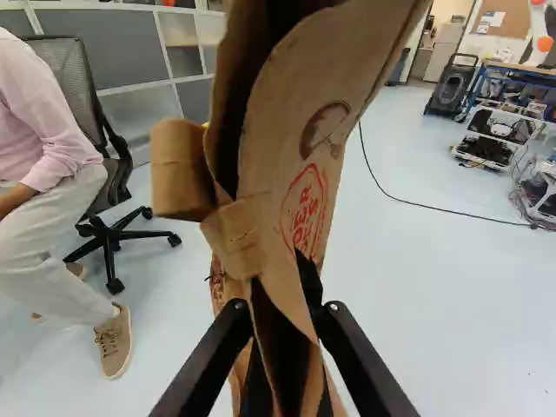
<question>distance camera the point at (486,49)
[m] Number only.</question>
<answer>4.69</answer>
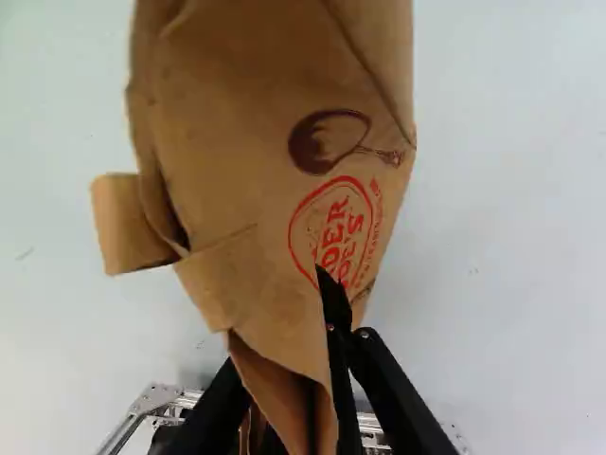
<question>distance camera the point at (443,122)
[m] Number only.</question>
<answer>0.34</answer>
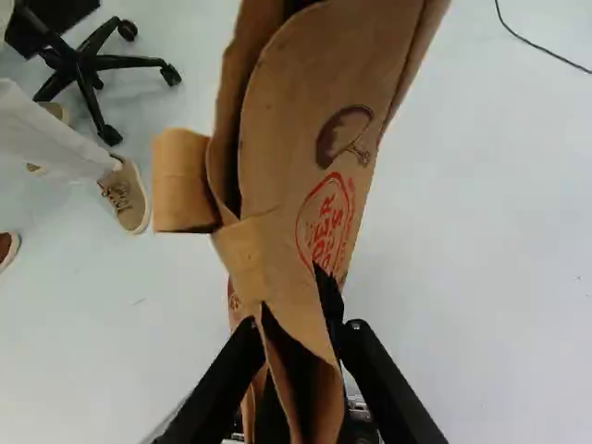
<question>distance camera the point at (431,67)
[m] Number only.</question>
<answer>1.01</answer>
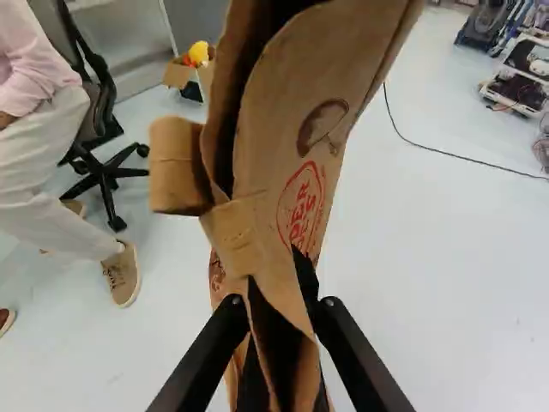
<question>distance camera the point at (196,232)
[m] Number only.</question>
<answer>1.08</answer>
